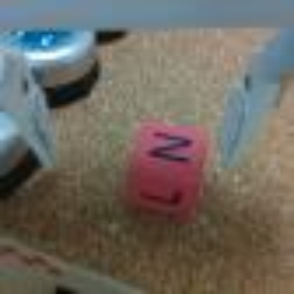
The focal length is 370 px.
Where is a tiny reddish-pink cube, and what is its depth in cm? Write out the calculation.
Pixel: (166, 169)
Edge pixels: (158, 207), (176, 129)
Apparent size = sqrt((176 - 158)**2 + (207 - 129)**2) = 80 px
Real size ~ 4.0 cm
Depth = focal length * real size / apparent size = 370 * 4.0 / 80 = 18.5 cm
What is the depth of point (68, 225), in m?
0.185
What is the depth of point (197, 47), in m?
0.285
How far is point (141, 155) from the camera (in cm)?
17.3
